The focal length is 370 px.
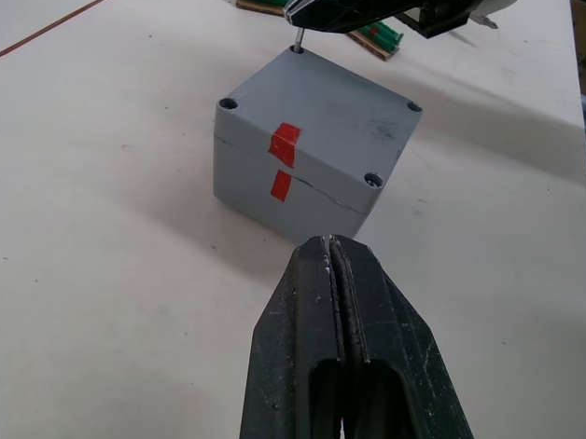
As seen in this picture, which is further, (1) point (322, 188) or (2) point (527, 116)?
(2) point (527, 116)

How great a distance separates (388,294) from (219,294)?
108 mm

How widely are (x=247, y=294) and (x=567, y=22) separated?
534 mm

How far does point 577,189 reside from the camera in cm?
26.6

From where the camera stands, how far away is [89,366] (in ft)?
0.445

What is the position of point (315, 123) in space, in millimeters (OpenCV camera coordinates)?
(10, -40, 155)

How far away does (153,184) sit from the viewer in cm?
18.6

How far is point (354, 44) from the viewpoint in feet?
1.001

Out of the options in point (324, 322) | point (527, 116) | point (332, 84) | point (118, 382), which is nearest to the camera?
point (324, 322)

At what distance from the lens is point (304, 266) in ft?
0.248

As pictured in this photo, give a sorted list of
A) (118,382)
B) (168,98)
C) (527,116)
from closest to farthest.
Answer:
1. (118,382)
2. (168,98)
3. (527,116)

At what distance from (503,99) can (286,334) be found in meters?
0.332

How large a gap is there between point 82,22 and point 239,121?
0.590ft

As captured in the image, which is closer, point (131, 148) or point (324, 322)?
point (324, 322)

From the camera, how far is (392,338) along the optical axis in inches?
2.39

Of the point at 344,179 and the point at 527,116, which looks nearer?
the point at 344,179

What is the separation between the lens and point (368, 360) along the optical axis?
0.188 ft

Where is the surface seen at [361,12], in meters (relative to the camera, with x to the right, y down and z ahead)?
(0.034, -0.104, 0.183)

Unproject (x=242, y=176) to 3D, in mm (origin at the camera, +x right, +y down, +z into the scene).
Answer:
(-23, -19, 167)

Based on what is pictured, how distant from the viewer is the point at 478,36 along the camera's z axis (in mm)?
370

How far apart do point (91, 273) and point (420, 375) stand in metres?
0.144

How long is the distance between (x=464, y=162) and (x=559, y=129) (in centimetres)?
12.7

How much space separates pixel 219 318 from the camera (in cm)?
15.7
